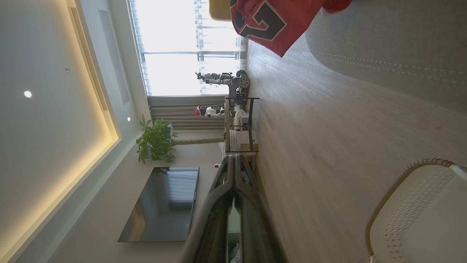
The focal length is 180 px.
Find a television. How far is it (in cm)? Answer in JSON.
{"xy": [164, 204], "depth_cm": 259.5}
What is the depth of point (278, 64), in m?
1.55
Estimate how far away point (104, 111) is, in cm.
309.6
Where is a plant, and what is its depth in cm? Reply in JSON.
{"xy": [157, 140], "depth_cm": 369.0}
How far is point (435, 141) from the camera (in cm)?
40.0
